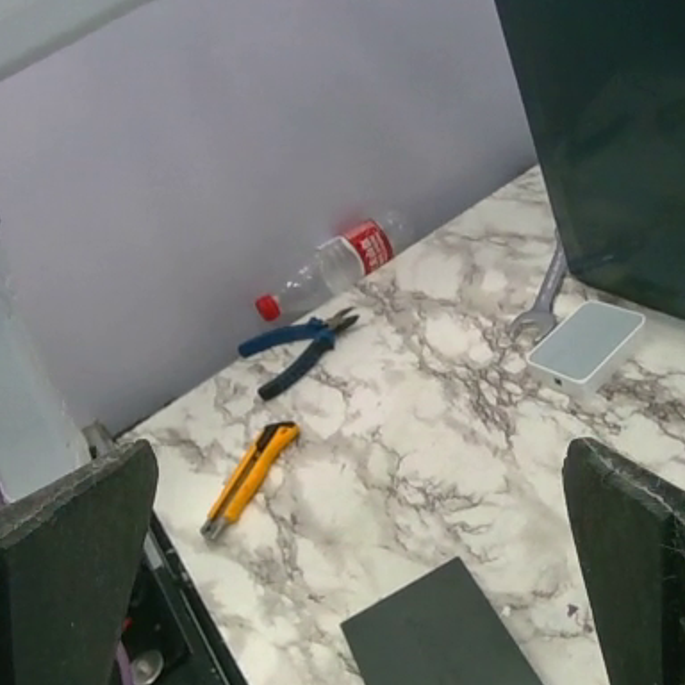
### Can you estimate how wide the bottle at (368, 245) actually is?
6.1 centimetres

